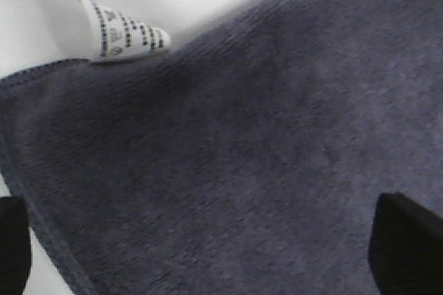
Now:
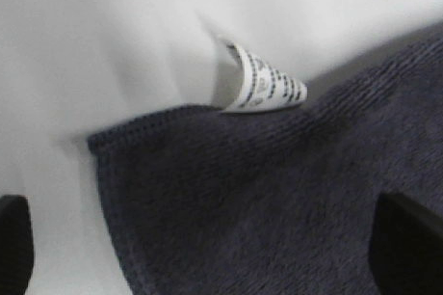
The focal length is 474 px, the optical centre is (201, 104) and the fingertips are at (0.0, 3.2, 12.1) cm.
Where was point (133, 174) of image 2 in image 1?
[15, 121]
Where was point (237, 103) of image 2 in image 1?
[97, 53]
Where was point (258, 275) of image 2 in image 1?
[153, 206]
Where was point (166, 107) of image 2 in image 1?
[46, 62]
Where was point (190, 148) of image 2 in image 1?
[59, 95]
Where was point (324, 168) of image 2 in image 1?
[206, 109]
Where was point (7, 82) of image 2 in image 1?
out of view
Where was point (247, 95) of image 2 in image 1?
[101, 45]
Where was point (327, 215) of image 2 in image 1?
[218, 152]
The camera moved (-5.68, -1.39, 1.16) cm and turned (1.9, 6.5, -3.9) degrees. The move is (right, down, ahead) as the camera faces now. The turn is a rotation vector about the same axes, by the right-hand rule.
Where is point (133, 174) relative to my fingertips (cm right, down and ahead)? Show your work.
Match in image 1: (15, 121)
Lens distortion: small
Corrected for the turn = (15, 121) rotated by (-1.9, -6.5, 3.9) degrees = (-52, 123)
Disparity in x = -52 - 133 = -185 px
Pixels from centre = -52 - 201 = -253 px
Depth = (focal length * move right - pixels from centre * move ahead) / disparity = (474 * (-5.68) - (-253) * 1.16) / (-185) = (-2692.32 - (-293.48)) / (-185) = -2398.84 / (-185) = 13.0 cm
Right of the camera = (x - centre x) * depth / focal length = (133 - 201) * 13.0 / 474 = -1.9 cm
Down from the camera = (y - centre y) * depth / focal length = (174 - 104) * 13.0 / 474 = 1.9 cm
Offset = (right, down, depth) - fingertips = (-1.9, 1.9, 13.0) - (0.0, 3.2, 12.1) = (-1.9, -1.3, 0.9) cm
Between the fingers? maybe
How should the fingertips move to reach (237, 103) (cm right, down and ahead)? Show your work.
Match in image 1: (97, 53)
Lens distortion: small
Corrected for the turn = (97, 53) rotated by (-1.9, -6.5, 3.9) degrees = (43, 58)
Disparity in x = 43 - 237 = -194 px
Pixels from centre = 43 - 201 = -158 px
Depth = (focal length * move right - pixels from centre * move ahead) / disparity = (474 * (-5.68) - (-158) * 1.16) / (-194) = (-2692.32 - (-183.28)) / (-194) = -2509.04 / (-194) = 12.9 cm
Right of the camera = (x - centre x) * depth / focal length = (237 - 201) * 12.9 / 474 = 1.0 cm
Down from the camera = (y - centre y) * depth / focal length = (103 - 104) * 12.9 / 474 = 0.0 cm
Offset = (right, down, depth) - fingertips = (1.0, 0.0, 12.9) - (0.0, 3.2, 12.1) = (1.0, -3.2, 0.8) cm
Between the fingers? no
